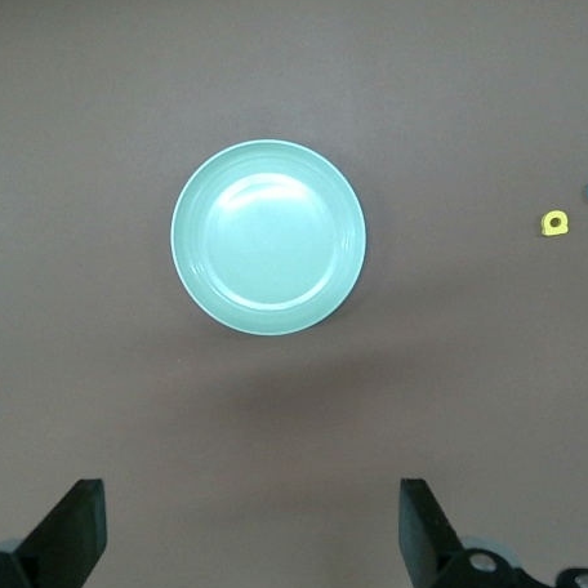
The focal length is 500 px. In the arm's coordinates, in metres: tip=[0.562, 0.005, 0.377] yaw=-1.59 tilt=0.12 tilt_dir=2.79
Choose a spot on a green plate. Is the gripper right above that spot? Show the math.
Green plate: pixel (270, 237)
Spot straight below the gripper: (289, 286)
Gap right in the image ≈ -0.019 m
Gap up in the image ≈ 0.053 m
Image right, in the arm's axes = (cos(yaw), sin(yaw)) = (cos(-1.59), sin(-1.59)) = (-0.019, -1.000)
Image up, in the arm's axes = (-sin(yaw), cos(yaw)) = (1.000, -0.019)
Move = gap right * image right + gap up * image up = -0.019 * (-0.019, -1.000) + 0.053 * (1.000, -0.019) = (0.053, 0.018) m
Target = tip + move = (0.562, 0.005) + (0.053, 0.018) = (0.615, 0.023) m
Distance to move = sqrt(0.053^2 + 0.018^2) = 0.056 m
Lined up (within 0.02 m)? 0.056 >= 0.02, so no
